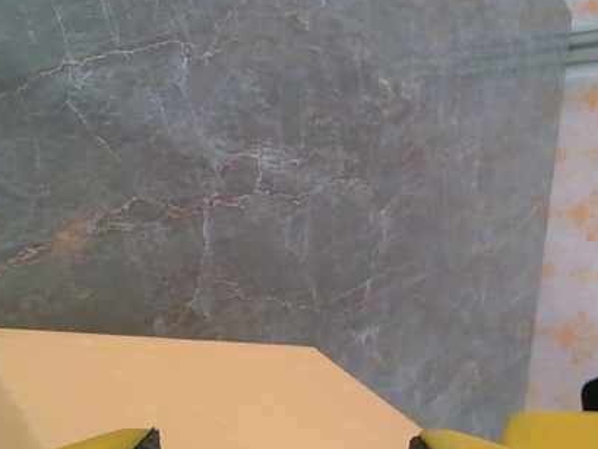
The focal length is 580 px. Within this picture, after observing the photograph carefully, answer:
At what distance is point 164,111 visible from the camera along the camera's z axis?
0.720ft

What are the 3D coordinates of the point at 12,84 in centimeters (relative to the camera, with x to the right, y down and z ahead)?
(-8.8, -4.3, 17.3)

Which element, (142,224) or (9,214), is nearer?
(9,214)

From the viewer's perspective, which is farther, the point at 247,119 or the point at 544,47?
the point at 544,47

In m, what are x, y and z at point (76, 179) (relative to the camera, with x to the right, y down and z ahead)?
(-0.075, -0.015, 0.192)

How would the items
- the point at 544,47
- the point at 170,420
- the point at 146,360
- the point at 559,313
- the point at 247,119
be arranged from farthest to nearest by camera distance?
the point at 559,313 > the point at 544,47 > the point at 247,119 > the point at 146,360 > the point at 170,420

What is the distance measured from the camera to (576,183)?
683 mm

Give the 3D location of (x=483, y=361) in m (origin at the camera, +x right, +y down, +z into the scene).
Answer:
(0.163, 0.122, 0.509)

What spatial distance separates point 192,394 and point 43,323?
6.7 centimetres

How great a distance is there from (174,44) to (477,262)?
341 mm

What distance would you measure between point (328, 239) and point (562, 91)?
18.32 inches

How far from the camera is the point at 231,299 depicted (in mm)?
254

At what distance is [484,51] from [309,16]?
233 mm

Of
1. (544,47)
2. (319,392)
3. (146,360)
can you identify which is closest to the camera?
(146,360)

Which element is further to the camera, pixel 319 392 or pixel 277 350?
pixel 277 350

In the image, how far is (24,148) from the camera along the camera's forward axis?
177mm

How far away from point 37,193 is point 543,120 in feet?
1.788

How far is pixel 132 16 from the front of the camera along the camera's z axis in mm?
206

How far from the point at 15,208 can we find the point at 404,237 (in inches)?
10.09

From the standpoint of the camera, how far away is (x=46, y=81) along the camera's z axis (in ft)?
0.595

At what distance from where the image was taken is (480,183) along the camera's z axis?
47.7 centimetres

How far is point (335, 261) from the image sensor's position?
31.7 centimetres

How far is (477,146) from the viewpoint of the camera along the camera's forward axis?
1.528 ft
